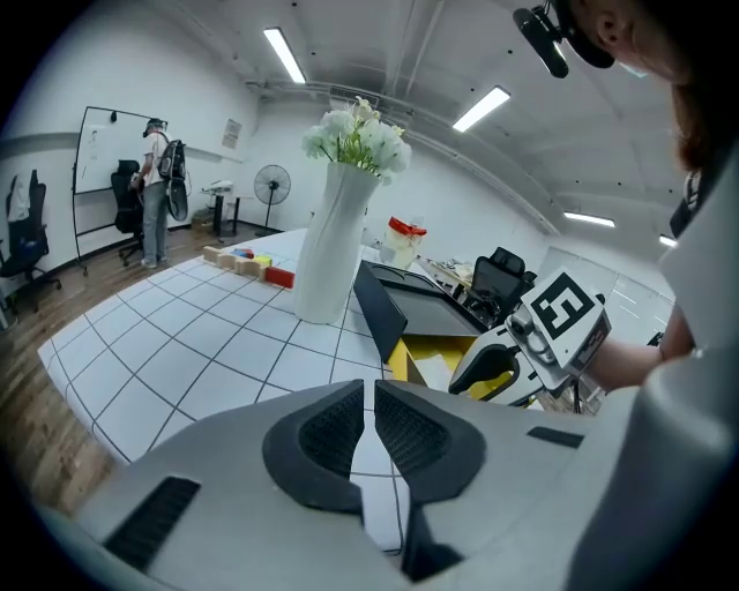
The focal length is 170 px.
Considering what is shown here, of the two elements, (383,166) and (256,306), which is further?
(256,306)

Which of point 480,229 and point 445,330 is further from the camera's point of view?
point 480,229

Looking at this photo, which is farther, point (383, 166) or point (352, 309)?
point (352, 309)

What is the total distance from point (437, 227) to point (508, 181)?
82.11 inches

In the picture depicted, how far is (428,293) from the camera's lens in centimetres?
40.2

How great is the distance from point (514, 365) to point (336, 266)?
266 mm

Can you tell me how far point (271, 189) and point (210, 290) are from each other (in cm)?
366.9

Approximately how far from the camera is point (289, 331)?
0.794ft

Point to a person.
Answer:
(152, 191)

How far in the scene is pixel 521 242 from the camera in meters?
3.717

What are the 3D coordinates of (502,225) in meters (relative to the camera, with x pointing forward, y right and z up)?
(3.549, 3.257, 1.726)

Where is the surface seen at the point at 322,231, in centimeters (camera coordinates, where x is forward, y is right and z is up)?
(22.6, -6.6, 8.7)

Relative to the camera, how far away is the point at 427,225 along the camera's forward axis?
356.7 centimetres

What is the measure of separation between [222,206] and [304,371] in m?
3.613

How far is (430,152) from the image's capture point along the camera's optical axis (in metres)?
2.981

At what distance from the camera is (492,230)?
3.593 m

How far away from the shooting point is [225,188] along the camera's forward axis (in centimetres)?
213.2

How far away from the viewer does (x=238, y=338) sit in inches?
7.59
